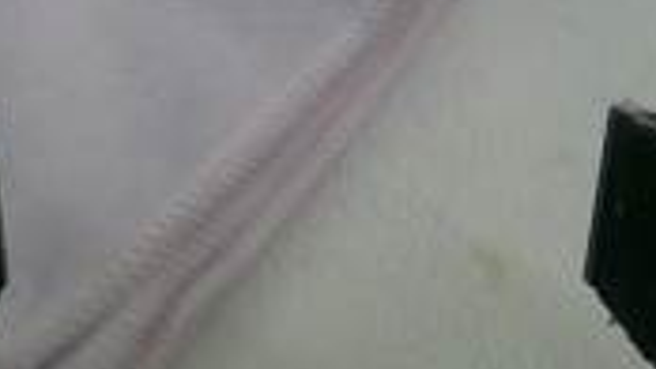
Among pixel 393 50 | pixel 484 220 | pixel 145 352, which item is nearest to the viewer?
pixel 145 352

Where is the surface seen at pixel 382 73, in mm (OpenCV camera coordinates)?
(13, -27, 199)

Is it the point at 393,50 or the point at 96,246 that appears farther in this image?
the point at 393,50

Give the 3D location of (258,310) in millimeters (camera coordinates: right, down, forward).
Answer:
(-14, 25, 164)

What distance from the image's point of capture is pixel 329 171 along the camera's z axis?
0.601 feet

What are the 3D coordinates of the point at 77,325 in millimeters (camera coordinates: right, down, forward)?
(-49, 28, 159)

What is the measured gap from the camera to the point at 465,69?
20.2 centimetres

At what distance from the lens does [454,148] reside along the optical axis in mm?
189

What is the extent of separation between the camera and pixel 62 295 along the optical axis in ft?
0.531

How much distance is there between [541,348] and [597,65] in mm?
76

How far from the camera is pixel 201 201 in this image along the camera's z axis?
174 mm

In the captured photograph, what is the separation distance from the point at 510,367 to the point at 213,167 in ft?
0.234

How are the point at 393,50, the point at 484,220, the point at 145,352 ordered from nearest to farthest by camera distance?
the point at 145,352
the point at 484,220
the point at 393,50

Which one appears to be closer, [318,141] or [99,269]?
[99,269]

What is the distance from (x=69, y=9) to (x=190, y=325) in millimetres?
89

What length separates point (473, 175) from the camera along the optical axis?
186mm

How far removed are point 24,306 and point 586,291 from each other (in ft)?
0.367

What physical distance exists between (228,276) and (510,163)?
0.068 m

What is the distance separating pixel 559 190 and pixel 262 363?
0.246ft

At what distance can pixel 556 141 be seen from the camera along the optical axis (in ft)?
0.630

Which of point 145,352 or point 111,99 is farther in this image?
point 111,99

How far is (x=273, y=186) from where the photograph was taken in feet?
0.590

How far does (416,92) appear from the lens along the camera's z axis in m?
0.197
